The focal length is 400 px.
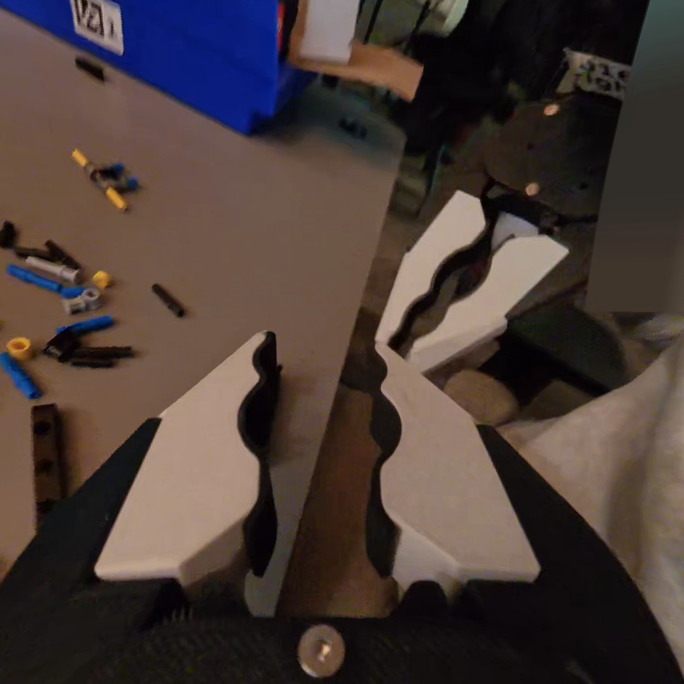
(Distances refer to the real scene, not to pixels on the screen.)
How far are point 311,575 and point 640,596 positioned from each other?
5.35 inches

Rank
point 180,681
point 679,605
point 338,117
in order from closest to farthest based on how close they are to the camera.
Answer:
1. point 180,681
2. point 679,605
3. point 338,117

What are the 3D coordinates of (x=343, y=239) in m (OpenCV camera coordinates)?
(0.001, -0.080, 0.330)

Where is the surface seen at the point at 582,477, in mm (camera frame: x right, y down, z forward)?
(105, 60, 173)

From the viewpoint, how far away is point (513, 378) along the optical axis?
41.1 cm

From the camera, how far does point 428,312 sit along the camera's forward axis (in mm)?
228

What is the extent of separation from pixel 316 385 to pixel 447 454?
0.15 meters

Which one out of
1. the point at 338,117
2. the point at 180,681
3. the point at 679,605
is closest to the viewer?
the point at 180,681

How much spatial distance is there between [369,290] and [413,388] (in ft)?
0.79

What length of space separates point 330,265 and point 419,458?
9.22 inches

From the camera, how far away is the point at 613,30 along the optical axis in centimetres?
14.9

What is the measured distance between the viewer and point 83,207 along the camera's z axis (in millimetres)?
241

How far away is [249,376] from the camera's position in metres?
0.11

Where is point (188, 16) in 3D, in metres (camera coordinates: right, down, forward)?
(-0.114, -0.237, 0.314)

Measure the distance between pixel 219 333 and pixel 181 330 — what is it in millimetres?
20

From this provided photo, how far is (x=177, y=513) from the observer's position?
0.07m

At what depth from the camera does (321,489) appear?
192mm

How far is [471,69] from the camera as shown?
2.08 meters

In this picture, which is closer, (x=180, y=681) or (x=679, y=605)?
(x=180, y=681)

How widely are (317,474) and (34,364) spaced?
138 mm

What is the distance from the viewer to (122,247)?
0.23 metres

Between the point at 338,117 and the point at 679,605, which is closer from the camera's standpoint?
the point at 679,605
